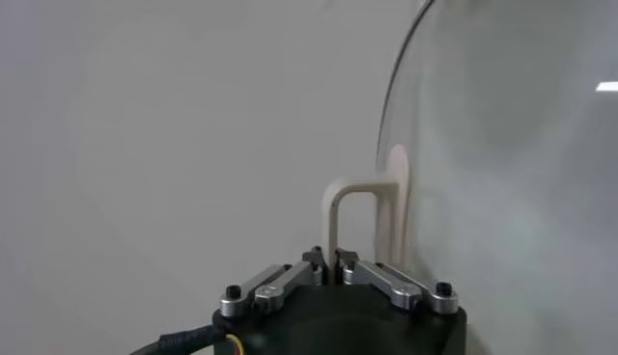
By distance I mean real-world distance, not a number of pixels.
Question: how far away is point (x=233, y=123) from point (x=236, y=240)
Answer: 9.7 in.

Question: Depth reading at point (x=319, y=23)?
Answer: 22.8 in.

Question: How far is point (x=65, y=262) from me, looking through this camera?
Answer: 27.1 in.

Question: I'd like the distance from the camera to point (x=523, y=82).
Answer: 11.7 in.

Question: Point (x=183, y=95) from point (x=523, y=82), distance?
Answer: 21.5 in.

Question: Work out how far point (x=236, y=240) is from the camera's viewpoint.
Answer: 26.6 in.

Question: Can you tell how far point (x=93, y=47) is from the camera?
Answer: 23.3 in.

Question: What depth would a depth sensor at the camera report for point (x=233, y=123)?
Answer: 24.4 in.

